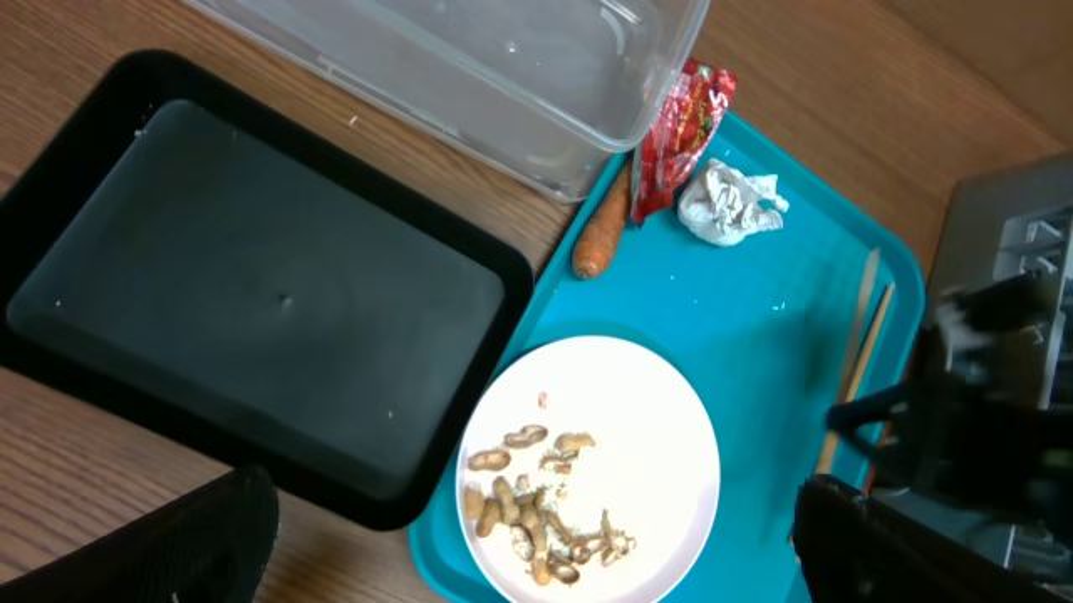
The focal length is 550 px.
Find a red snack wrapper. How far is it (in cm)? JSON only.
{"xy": [679, 134], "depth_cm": 40.6}
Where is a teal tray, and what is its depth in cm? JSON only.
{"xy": [740, 310], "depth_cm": 43.1}
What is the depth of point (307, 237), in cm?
35.0
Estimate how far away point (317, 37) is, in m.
0.36
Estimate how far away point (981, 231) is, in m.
0.47
